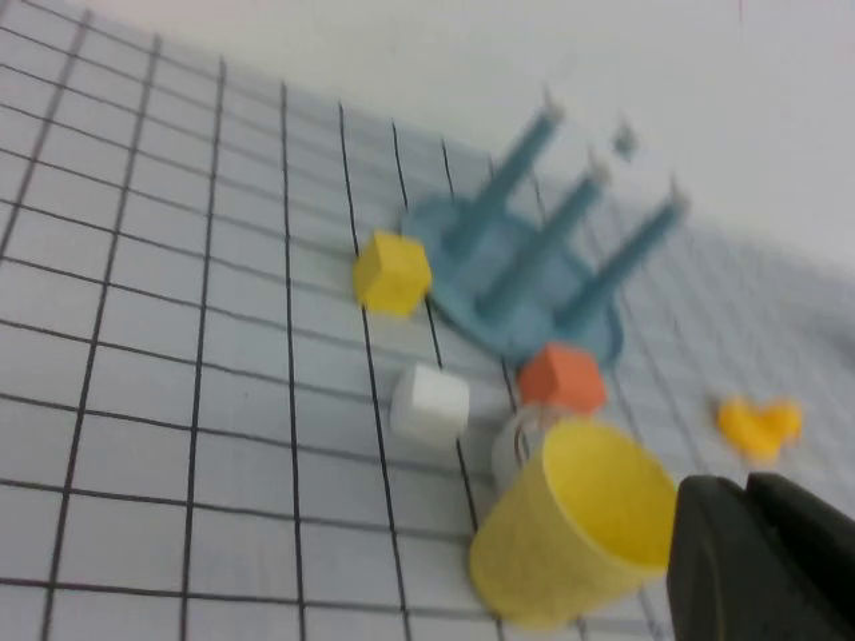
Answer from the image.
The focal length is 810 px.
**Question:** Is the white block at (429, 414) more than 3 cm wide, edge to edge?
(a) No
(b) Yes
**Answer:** b

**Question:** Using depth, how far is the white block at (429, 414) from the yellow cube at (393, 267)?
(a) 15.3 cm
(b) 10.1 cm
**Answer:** b

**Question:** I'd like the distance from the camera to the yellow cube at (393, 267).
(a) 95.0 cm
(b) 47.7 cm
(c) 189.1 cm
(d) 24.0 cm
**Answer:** b

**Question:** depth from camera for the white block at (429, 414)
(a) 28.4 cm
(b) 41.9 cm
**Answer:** b

